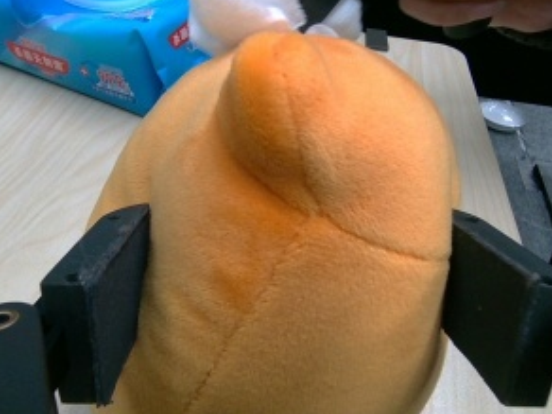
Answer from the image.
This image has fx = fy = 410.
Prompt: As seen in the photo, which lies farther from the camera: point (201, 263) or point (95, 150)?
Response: point (95, 150)

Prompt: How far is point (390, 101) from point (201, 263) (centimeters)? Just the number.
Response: 4

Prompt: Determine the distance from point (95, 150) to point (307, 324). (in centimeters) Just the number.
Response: 23

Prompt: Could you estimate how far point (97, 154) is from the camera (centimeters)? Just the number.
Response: 25

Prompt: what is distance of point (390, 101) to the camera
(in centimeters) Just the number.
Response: 7

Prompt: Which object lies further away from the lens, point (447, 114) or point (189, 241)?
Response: point (447, 114)

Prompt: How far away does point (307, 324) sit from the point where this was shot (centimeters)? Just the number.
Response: 7

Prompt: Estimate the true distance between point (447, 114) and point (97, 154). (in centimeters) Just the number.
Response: 25

